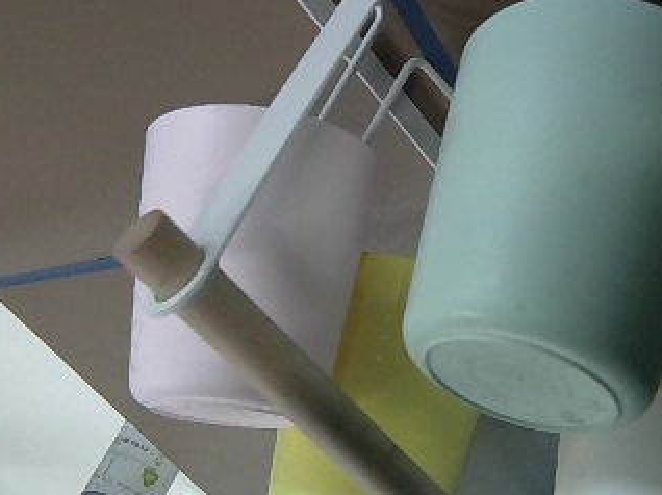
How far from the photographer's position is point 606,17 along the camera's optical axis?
0.213 m

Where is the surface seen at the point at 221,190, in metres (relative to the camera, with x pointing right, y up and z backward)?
(-0.026, 0.014, -0.233)

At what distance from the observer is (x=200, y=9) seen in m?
0.394

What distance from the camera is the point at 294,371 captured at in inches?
8.90

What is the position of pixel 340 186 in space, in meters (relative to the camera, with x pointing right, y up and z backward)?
(0.003, 0.019, -0.293)

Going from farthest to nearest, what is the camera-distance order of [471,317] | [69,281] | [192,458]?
[192,458]
[69,281]
[471,317]

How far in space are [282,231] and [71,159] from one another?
0.860ft

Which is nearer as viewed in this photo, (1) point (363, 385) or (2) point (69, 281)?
(1) point (363, 385)

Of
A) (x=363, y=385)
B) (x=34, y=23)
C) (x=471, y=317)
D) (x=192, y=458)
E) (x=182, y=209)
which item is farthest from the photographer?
(x=192, y=458)

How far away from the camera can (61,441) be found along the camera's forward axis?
3.704 feet

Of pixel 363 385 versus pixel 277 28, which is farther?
pixel 277 28

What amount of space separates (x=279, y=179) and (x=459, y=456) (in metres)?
0.114

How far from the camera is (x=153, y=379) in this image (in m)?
0.281

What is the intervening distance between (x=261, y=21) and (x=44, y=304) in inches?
12.96

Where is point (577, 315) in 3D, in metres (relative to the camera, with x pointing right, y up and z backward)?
(0.049, -0.014, -0.191)

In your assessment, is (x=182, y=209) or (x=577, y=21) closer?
(x=577, y=21)

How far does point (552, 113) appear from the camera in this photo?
0.681 ft

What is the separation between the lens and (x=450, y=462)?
31.9cm

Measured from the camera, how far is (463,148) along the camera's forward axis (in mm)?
221

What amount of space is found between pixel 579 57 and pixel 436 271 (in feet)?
0.190

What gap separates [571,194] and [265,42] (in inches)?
8.71

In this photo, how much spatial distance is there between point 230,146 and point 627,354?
13.7 centimetres

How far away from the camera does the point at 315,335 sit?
28.4 centimetres
